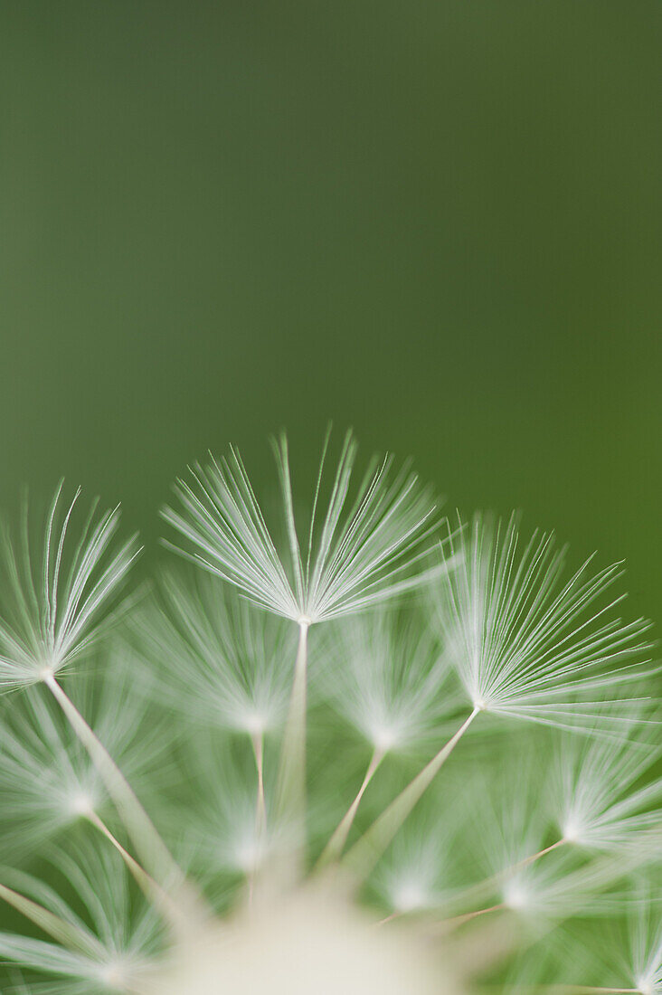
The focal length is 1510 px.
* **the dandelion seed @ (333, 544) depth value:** 5.8 centimeters.
